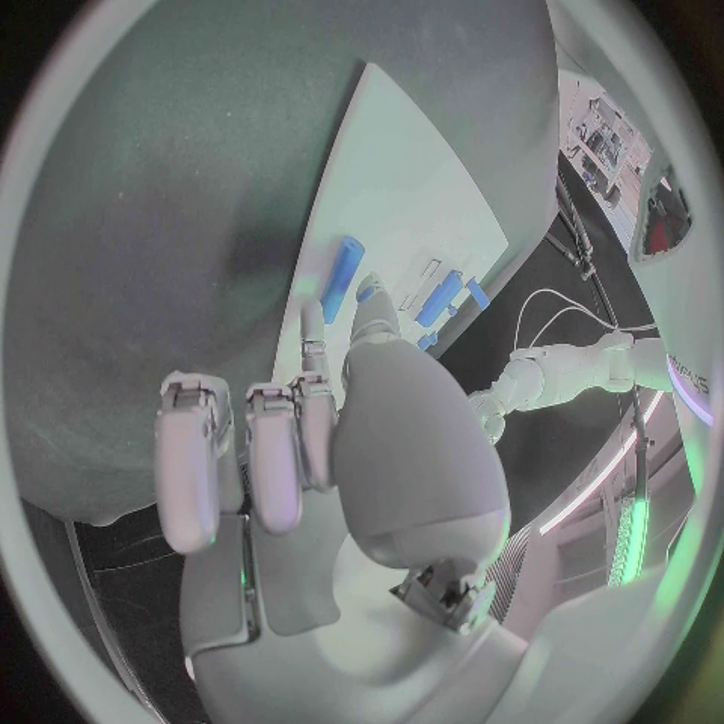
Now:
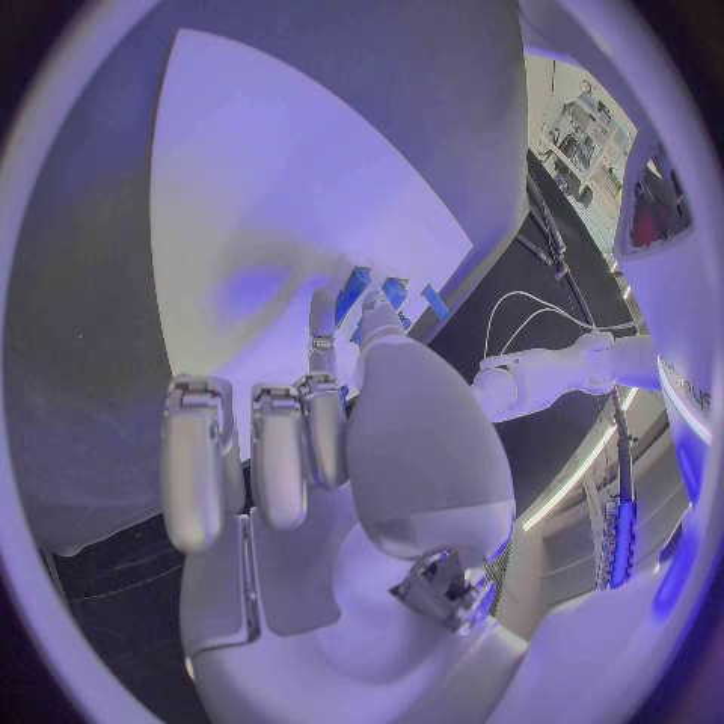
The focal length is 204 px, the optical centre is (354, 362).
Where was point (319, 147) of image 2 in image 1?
[427, 170]
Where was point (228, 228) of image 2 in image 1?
[365, 217]
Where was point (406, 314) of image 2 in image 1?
[453, 303]
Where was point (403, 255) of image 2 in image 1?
[459, 251]
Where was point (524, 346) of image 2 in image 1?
[551, 340]
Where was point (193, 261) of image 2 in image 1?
[336, 236]
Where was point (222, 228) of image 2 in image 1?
[361, 216]
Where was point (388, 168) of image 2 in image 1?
[461, 186]
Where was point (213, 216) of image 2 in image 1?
[359, 206]
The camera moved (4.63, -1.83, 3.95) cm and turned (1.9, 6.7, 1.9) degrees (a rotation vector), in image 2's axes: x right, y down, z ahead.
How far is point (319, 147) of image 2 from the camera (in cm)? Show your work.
In image 1: (427, 170)
Lens distortion: too large to triangulate
Depth by eye ≈ 7.1 cm
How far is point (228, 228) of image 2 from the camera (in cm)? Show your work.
In image 1: (365, 217)
Lens distortion: too large to triangulate
Depth by eye ≈ 7.2 cm
